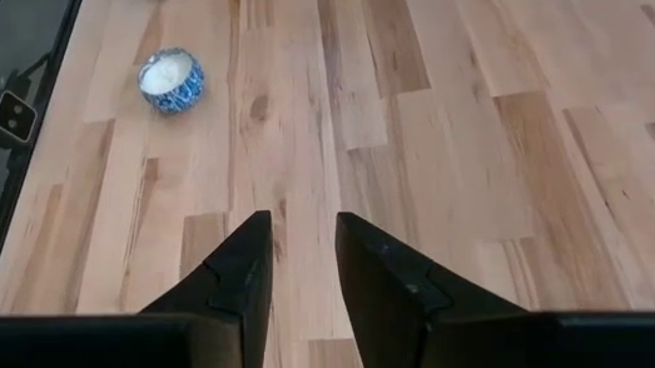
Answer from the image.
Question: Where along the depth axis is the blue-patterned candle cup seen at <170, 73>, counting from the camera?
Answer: Somewhere near 38.7 cm.

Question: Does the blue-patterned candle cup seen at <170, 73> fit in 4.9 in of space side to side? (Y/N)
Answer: Y

